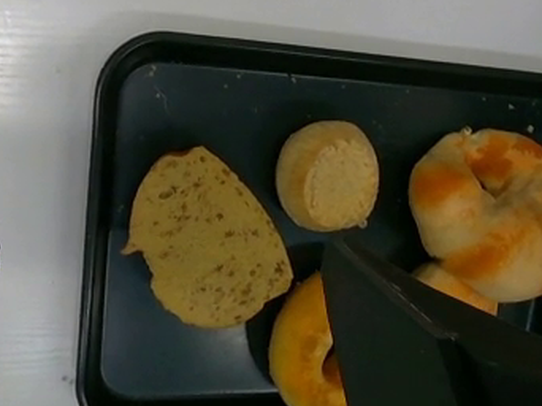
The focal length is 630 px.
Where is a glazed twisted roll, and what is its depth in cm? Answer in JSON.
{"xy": [493, 210], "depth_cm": 36.8}
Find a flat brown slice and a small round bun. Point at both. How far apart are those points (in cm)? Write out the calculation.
Flat brown slice: pixel (205, 235), depth ≈ 36.0 cm
Small round bun: pixel (327, 176), depth ≈ 35.7 cm
Difference across the image ≈ 7.8 cm
Depth difference = 36.0 - 35.7 = 0.3 cm
Distance = sqrt(difference across the image^2 + depth difference^2) = sqrt(7.8^2 + 0.3^2) = 7.8 cm
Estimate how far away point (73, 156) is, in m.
0.360
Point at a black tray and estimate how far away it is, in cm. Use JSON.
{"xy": [149, 92], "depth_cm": 36.4}
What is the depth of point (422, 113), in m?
0.406
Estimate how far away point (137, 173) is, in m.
0.369
